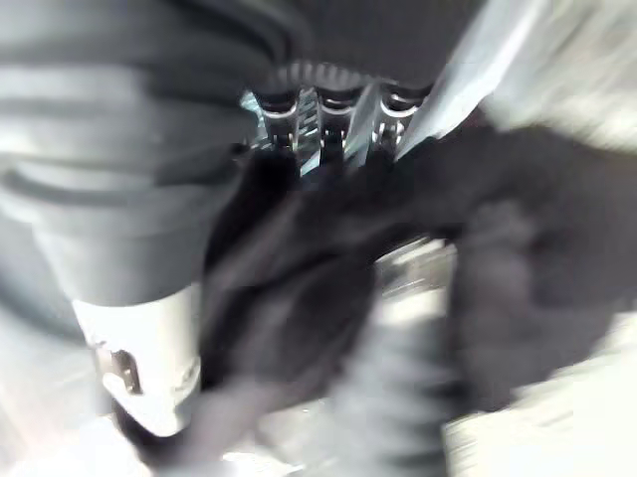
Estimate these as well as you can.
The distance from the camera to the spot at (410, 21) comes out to 96 millimeters.
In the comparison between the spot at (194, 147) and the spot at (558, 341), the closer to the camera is the spot at (194, 147).
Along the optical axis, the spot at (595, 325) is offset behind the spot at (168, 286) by 89 millimeters.
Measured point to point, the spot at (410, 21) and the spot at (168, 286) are 105 millimeters apart.
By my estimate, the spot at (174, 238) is 68 millimeters from the camera.
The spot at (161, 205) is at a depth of 60 millimeters.
